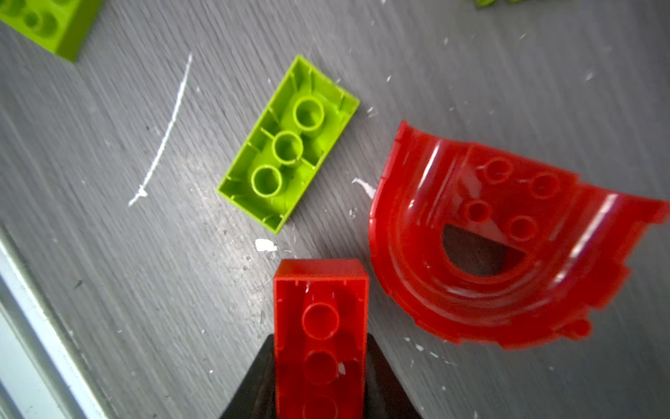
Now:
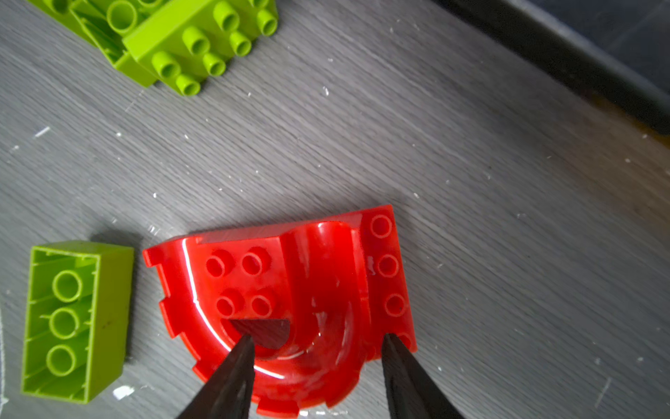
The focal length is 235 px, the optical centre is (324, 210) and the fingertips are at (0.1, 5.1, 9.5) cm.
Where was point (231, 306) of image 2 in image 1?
[487, 214]
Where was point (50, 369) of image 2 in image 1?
[251, 184]
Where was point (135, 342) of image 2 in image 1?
[301, 206]
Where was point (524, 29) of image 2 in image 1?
out of view
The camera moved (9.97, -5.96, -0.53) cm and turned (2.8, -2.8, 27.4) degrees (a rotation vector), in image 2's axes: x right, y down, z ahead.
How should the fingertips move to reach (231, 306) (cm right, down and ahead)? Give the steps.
Same point in image 1: (487, 214)
Lens distortion: small
With the camera's turn undone = (487, 214) rotated by (-2.8, 2.8, -27.4) degrees = (489, 145)
Parallax in x = 489 - 231 = 258 px
Pixels from centre = 489 - 324 = 165 px
Depth = (focal length * move right - pixels from centre * move ahead) / parallax = (235 * 9.97 - 165 * (-0.53)) / 258 = (2342.95 - (-87.45)) / 258 = 2430.4 / 258 = 9.4 cm
Right of the camera: about -3.7 cm
Down from the camera: about 3.6 cm
Offset = (right, down, depth) - fingertips = (-3.7, 3.6, 9.4) - (0.1, 5.1, 9.5) = (-3.8, -1.5, -0.1) cm
Between the fingers? maybe
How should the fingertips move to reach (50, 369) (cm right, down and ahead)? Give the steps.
Same point in image 1: (251, 184)
Lens distortion: small
With the camera's turn undone = (251, 184) rotated by (-2.8, 2.8, -27.4) degrees = (262, 229)
Parallax in x = 262 - 50 = 212 px
Pixels from centre = 262 - 324 = -62 px
Depth = (focal length * move right - pixels from centre * move ahead) / parallax = (235 * 9.97 - (-62) * (-0.53)) / 212 = (2342.95 - 32.86) / 212 = 2310.09 / 212 = 10.9 cm
Right of the camera: about -12.8 cm
Down from the camera: about 6.9 cm
Offset = (right, down, depth) - fingertips = (-12.8, 6.9, 10.9) - (0.1, 5.1, 9.5) = (-12.9, 1.8, 1.4) cm
Between the fingers? no
